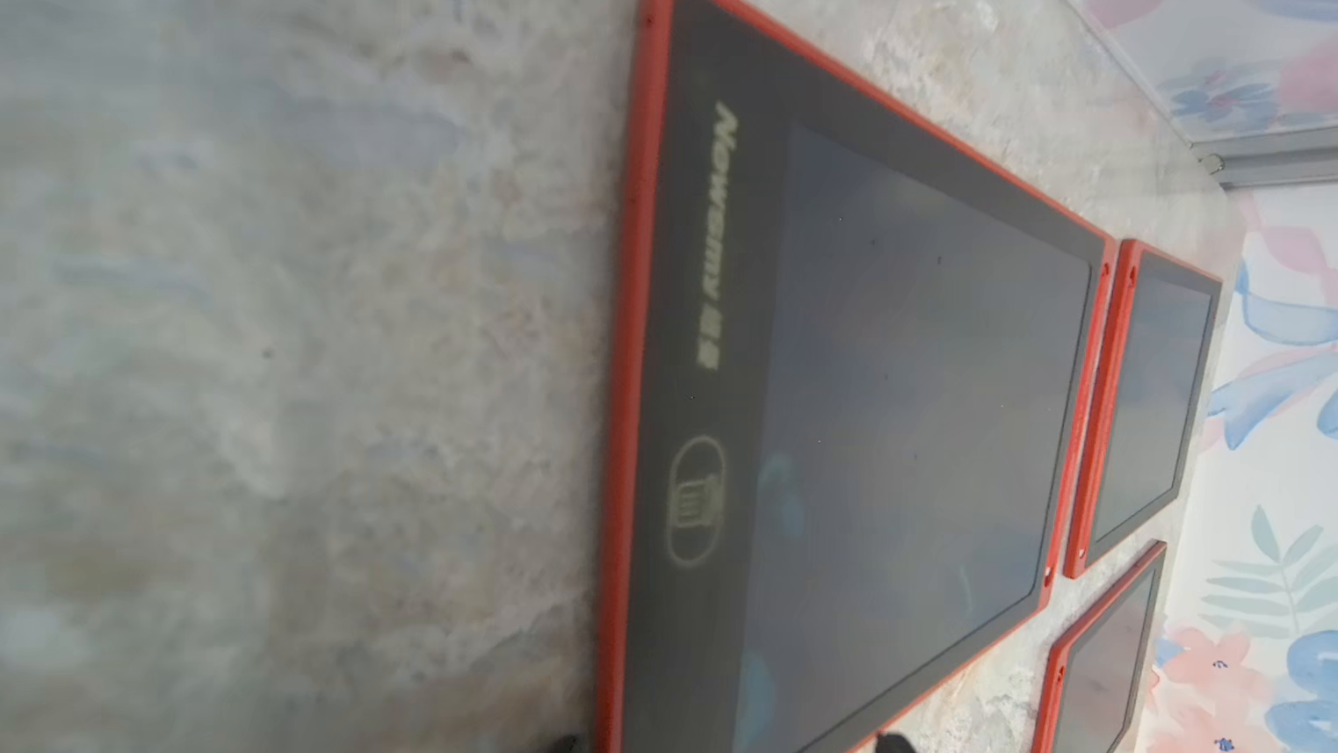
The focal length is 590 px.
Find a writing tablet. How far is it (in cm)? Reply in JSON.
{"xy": [1160, 324], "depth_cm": 30.4}
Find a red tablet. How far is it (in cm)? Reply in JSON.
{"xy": [862, 302], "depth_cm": 12.6}
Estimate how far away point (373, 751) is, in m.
0.07
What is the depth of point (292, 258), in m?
0.06
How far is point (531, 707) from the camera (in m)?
0.09
